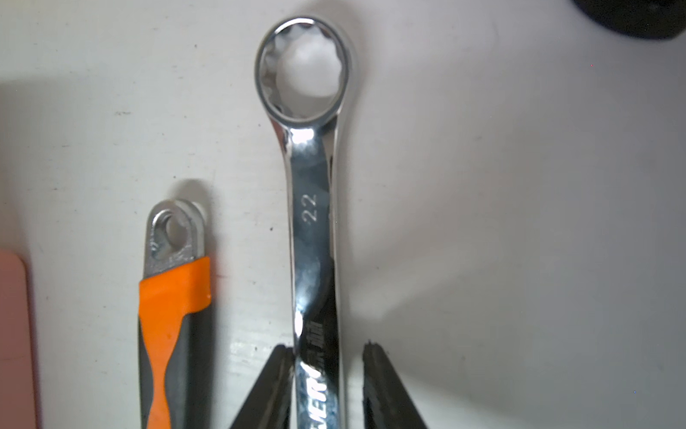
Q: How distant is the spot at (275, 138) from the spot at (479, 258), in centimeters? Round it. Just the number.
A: 8
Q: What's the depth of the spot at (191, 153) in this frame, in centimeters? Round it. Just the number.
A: 11
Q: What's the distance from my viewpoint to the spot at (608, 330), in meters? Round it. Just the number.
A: 0.10
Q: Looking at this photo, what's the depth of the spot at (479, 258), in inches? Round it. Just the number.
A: 4
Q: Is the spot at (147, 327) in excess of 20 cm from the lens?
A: No
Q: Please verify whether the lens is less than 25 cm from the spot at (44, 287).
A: Yes
